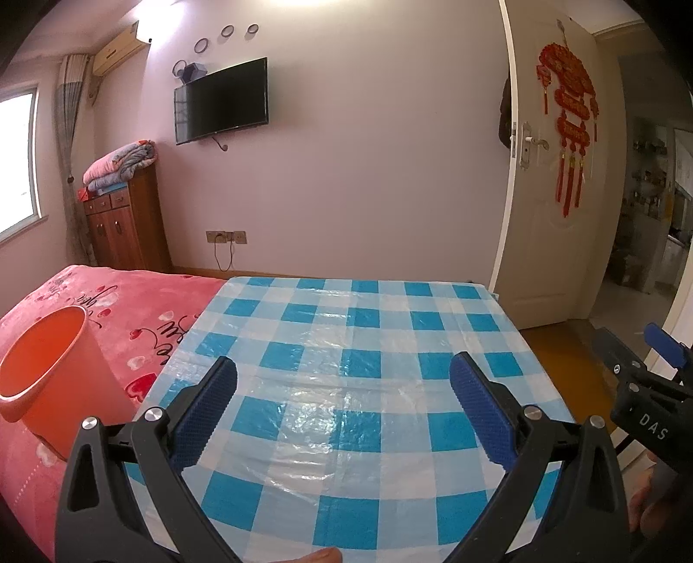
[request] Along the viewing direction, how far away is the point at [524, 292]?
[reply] 114.7 centimeters
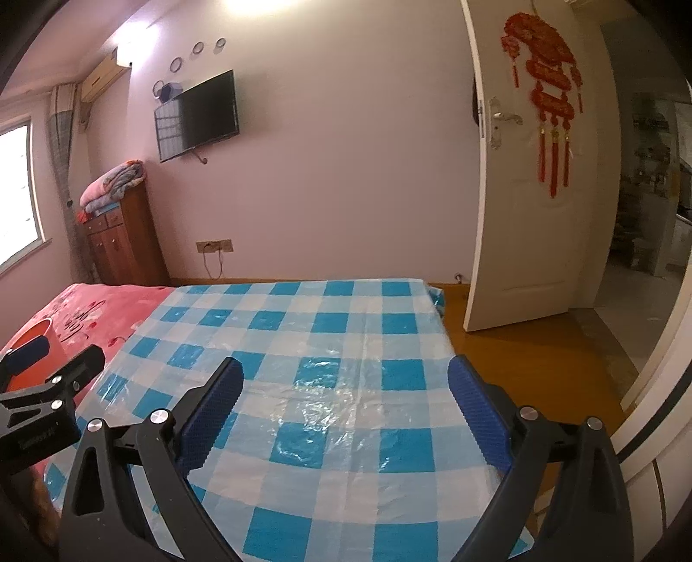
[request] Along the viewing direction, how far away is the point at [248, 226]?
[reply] 161.3 centimeters
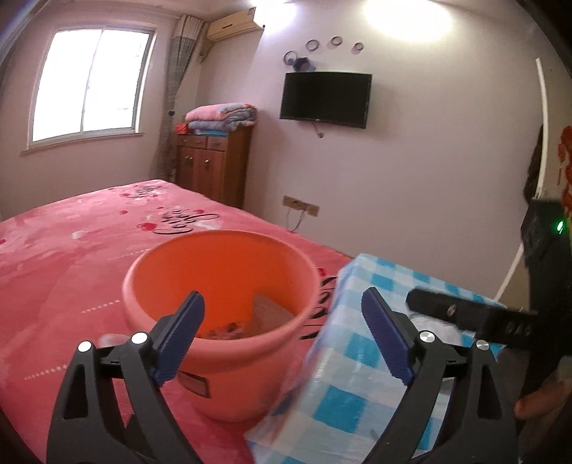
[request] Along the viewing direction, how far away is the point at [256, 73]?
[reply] 172.0 centimeters
